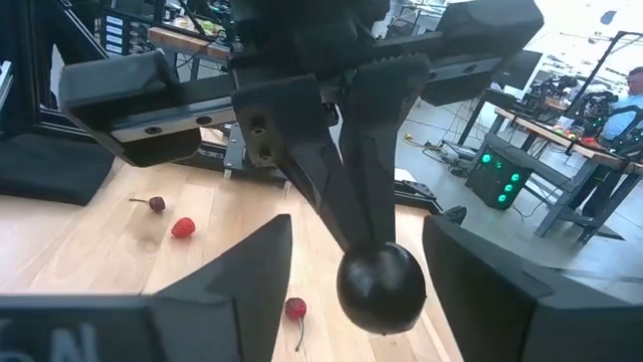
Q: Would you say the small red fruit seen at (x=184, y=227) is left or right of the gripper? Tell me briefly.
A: Left.
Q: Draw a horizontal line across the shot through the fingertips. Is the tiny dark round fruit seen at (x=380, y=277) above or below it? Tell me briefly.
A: The tiny dark round fruit seen at (x=380, y=277) appears below the fingertips in the shot.
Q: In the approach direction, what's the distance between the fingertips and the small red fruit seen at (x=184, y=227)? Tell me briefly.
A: 25.9 centimeters.
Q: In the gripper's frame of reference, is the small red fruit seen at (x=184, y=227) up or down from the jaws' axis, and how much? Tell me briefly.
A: It's 14.0 centimeters down.
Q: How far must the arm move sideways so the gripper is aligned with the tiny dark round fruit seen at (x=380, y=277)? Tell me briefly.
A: Probably 0.5 centimeters right.
